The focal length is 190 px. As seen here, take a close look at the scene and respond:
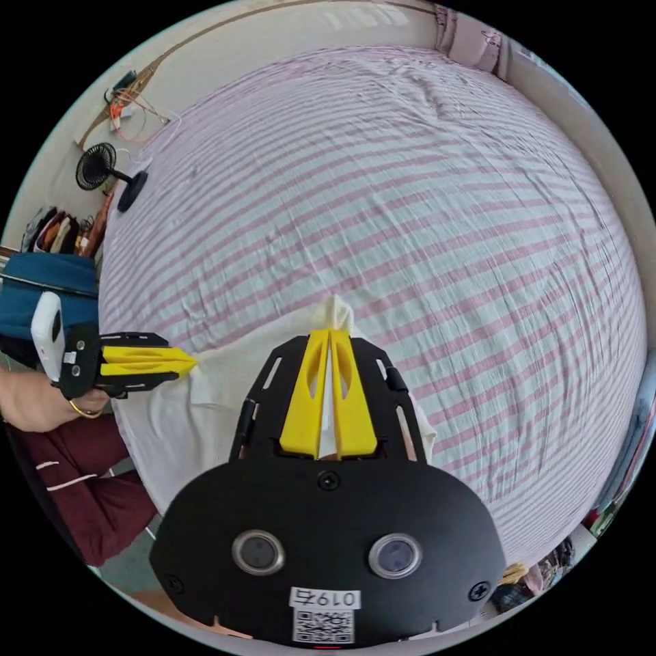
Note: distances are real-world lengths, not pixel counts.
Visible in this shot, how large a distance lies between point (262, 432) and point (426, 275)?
206 millimetres

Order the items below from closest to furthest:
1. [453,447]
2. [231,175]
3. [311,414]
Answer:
[311,414], [453,447], [231,175]

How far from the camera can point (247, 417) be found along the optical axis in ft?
0.22

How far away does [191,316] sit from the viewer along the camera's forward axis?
247 mm

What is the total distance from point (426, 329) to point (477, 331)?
0.06m

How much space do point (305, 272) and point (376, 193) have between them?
5.43 inches

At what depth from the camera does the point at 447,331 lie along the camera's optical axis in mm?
183

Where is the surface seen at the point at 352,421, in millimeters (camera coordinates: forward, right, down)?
(66, 8, 33)

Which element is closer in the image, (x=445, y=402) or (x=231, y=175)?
(x=445, y=402)

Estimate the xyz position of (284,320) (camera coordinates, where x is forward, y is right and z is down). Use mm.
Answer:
(205, -50, -12)

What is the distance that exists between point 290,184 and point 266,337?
0.22m

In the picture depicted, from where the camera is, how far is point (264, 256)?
0.23 m

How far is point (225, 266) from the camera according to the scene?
0.779ft

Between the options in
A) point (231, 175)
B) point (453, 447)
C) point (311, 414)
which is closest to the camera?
point (311, 414)

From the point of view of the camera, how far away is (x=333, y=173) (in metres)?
0.21

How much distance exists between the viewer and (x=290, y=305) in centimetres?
21.7

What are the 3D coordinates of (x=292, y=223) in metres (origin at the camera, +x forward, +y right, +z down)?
(0.221, -0.048, -0.140)

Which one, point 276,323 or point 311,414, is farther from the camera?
point 276,323

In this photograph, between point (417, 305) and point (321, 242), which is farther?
point (321, 242)

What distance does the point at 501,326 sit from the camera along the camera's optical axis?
167mm

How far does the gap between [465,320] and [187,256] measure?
41.0cm

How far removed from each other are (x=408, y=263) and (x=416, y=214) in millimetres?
67

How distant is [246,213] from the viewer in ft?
0.77
